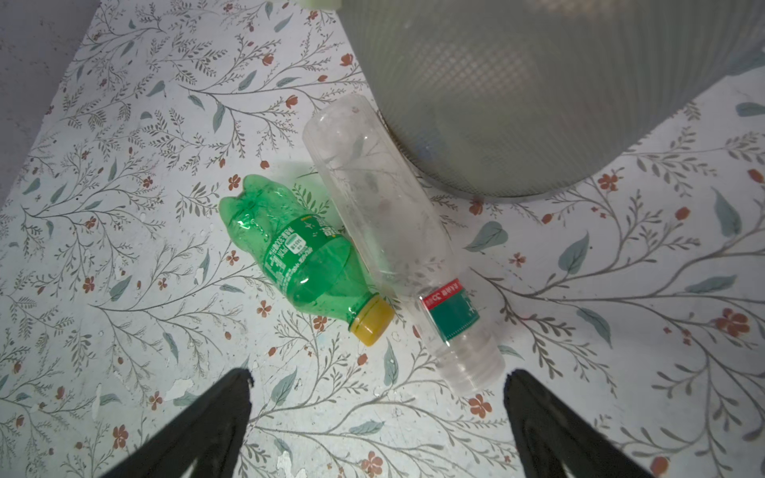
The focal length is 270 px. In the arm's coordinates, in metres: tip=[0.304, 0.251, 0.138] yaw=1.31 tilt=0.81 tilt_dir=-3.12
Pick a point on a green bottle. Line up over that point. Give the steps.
Green bottle: pixel (297, 261)
Going straight down, the gripper lands at: (421, 351)
Gap right in the image ≈ -0.072 m
Gap up in the image ≈ 0.056 m
Image right, in the arm's axes = (cos(yaw), sin(yaw)) = (cos(1.31), sin(1.31)) = (0.258, 0.966)
Image up, in the arm's axes = (-sin(yaw), cos(yaw)) = (-0.966, 0.258)
Move = gap right · image right + gap up · image up = -0.072 · (0.258, 0.966) + 0.056 · (-0.966, 0.258) = (-0.073, -0.055) m
Goal = tip + move = (0.304, 0.251) + (-0.073, -0.055) = (0.231, 0.196) m
Length of the move = √((-0.073)² + (-0.055)²) = 0.091 m
Lined up already (within 0.02 m)? 0.091 ≥ 0.02, so no
